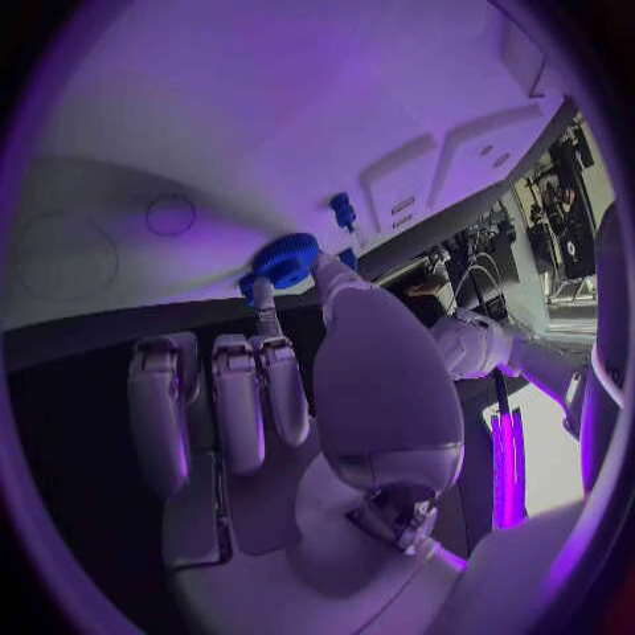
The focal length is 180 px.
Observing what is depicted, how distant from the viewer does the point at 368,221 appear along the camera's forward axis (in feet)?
0.561

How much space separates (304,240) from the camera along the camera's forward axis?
13.9cm

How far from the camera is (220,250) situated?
0.362 ft

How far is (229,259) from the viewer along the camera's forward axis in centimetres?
12.7

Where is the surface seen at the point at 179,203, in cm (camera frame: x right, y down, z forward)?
(-6.0, -4.1, 6.1)

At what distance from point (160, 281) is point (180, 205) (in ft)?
0.208

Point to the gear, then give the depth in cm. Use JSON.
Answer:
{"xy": [285, 258], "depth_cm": 14.3}

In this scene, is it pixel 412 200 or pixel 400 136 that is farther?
pixel 412 200

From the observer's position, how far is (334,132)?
63 millimetres

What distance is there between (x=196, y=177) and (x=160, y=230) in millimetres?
33

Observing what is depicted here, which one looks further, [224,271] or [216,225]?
[224,271]

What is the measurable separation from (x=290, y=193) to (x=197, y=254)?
6.8cm

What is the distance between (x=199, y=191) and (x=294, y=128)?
1.81 inches

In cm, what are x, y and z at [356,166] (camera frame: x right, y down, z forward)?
(2.6, -7.2, 9.0)

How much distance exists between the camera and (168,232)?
0.070 metres

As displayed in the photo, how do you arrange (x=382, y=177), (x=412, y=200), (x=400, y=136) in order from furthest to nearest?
(x=412, y=200), (x=382, y=177), (x=400, y=136)

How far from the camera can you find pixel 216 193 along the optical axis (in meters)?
0.069

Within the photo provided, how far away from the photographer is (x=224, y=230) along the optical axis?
0.311 ft
